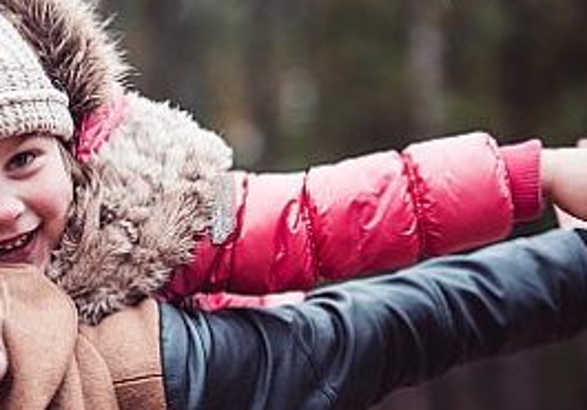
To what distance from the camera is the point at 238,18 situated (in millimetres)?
16872

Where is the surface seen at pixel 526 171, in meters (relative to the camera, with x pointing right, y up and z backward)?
(0.39, 0.06, -2.24)

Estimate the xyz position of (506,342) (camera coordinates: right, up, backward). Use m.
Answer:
(0.36, -0.24, -2.23)

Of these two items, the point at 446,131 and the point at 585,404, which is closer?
the point at 446,131

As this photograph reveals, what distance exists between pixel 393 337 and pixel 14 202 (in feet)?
2.13

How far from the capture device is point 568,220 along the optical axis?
2.43m

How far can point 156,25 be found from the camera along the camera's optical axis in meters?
13.9

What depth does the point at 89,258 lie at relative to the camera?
202 centimetres

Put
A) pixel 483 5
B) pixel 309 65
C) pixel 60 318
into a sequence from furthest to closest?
pixel 309 65, pixel 483 5, pixel 60 318

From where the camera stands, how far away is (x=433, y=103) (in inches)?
497

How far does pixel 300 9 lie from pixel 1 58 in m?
14.4

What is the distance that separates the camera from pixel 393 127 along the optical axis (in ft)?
46.9

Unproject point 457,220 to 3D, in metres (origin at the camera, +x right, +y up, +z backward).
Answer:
(0.28, -0.03, -2.20)

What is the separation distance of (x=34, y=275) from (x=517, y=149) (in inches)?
33.6

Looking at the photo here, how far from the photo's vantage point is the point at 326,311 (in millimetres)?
2093

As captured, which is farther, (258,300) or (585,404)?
(585,404)

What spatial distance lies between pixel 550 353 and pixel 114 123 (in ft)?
47.5

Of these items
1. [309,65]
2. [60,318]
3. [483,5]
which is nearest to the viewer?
[60,318]

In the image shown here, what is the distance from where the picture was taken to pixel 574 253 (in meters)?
2.30

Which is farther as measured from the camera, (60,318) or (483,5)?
(483,5)

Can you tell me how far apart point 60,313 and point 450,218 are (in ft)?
2.29

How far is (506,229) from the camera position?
225 cm

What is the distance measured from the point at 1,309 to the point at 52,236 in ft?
0.94
